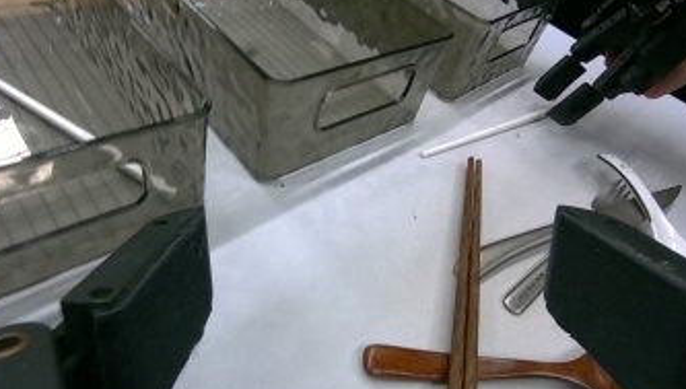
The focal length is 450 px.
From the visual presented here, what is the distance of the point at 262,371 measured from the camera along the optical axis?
203mm

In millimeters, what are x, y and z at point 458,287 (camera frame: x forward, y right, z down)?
(249, 64, 52)

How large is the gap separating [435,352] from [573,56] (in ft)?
0.982

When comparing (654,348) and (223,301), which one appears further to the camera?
(223,301)

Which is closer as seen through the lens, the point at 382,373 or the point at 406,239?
the point at 382,373

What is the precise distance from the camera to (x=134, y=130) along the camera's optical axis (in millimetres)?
181

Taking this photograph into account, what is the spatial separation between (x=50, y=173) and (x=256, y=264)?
10.7cm

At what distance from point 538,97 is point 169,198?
36.0cm

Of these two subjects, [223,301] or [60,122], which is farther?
[60,122]

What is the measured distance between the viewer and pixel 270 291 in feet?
0.761

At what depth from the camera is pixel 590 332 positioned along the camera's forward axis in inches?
3.30

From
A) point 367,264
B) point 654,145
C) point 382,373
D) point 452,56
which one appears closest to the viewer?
point 382,373

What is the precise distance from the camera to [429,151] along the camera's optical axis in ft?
1.108

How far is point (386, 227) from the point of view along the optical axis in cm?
27.9

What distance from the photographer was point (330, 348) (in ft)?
0.716

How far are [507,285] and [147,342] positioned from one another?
0.793 ft

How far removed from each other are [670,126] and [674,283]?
491 mm

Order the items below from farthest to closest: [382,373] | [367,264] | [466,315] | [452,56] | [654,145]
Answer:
[654,145] → [452,56] → [367,264] → [466,315] → [382,373]

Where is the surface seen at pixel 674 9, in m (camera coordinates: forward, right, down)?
(0.309, 0.230, -0.129)

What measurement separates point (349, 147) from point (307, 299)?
0.123m

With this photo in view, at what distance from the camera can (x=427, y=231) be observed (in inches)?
11.21

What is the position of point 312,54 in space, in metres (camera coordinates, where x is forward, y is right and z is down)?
(0.389, -0.027, -0.122)

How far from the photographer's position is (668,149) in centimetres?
42.4
